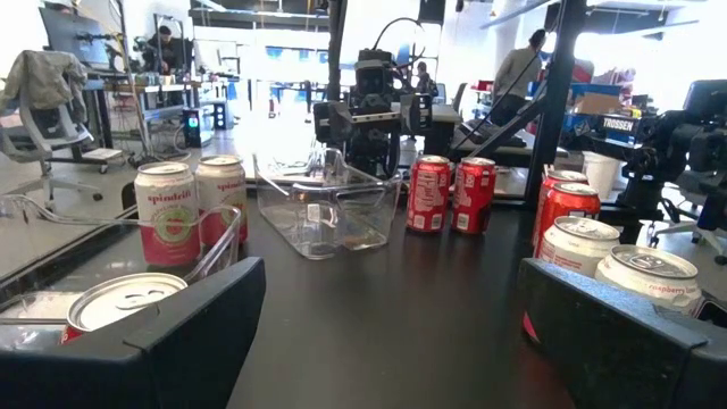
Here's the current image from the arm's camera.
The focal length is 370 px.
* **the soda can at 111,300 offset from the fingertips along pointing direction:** 0.07 m
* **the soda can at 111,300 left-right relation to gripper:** Left
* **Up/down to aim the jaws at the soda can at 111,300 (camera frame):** Down
